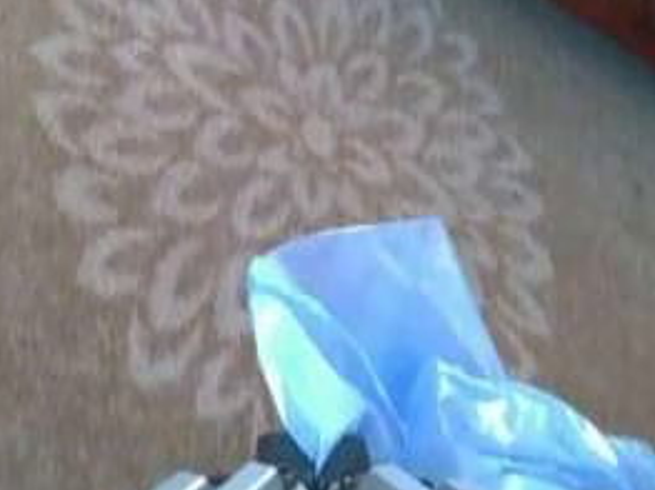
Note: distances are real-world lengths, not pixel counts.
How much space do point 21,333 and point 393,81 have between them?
37.4 centimetres

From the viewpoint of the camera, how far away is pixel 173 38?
2.039 ft

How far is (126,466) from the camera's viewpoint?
478 millimetres

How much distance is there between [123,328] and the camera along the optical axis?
51.0 centimetres

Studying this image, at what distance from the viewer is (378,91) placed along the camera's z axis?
27.85 inches

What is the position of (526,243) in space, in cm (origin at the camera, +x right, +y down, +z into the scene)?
(17.0, -0.2, 71.9)

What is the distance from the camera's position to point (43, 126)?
1.763 feet

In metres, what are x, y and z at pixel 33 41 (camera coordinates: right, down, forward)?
(-0.209, -0.109, 0.560)

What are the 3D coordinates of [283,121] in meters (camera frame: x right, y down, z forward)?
(-0.036, -0.074, 0.641)

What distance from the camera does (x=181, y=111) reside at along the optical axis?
59.8cm

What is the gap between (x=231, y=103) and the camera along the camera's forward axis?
62.3 cm

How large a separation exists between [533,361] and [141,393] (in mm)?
323

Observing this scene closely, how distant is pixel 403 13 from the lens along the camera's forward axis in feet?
2.511

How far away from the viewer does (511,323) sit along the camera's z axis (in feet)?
2.202

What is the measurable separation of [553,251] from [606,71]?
0.229m

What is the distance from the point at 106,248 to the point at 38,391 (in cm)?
8.7
